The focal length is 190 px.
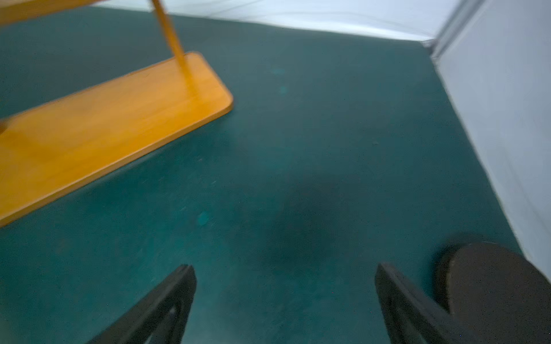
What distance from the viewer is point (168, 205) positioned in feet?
0.752

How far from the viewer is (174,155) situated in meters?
0.259

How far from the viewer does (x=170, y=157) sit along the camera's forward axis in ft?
0.847

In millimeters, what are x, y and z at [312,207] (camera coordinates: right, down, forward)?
(42, 45, 242)

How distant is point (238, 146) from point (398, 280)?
9.13 inches

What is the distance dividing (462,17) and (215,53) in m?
0.454

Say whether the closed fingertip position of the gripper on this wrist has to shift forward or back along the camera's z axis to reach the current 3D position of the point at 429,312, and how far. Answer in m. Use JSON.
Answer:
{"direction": "back", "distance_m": 0.030}

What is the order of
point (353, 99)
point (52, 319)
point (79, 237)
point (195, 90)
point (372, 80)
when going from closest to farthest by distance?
point (52, 319), point (79, 237), point (195, 90), point (353, 99), point (372, 80)

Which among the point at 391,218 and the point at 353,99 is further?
the point at 353,99

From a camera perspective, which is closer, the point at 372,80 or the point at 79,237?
the point at 79,237

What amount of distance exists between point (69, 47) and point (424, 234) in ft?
2.062

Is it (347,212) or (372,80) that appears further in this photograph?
(372,80)

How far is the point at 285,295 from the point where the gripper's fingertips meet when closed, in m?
0.124

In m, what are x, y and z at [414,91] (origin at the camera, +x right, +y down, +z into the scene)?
(0.249, -0.132, 0.354)

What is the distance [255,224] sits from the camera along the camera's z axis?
0.745 feet

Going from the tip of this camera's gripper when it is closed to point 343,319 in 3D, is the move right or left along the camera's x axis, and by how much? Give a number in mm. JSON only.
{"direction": "right", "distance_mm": 59}

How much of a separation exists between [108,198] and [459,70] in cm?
57.8

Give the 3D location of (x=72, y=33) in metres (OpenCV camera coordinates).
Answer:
(-0.391, -0.239, 0.364)

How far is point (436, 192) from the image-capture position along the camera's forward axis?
26.3 centimetres

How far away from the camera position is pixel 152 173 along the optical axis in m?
0.246

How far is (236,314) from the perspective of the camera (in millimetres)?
188

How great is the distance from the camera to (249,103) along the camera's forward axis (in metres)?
0.310

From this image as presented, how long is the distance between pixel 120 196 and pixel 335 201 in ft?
0.865

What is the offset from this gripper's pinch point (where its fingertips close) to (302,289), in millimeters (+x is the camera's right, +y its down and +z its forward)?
(20, 67, 106)

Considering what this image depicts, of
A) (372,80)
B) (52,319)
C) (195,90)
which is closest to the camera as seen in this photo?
(52,319)

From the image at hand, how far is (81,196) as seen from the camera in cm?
22.7

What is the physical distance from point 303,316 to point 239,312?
63 mm
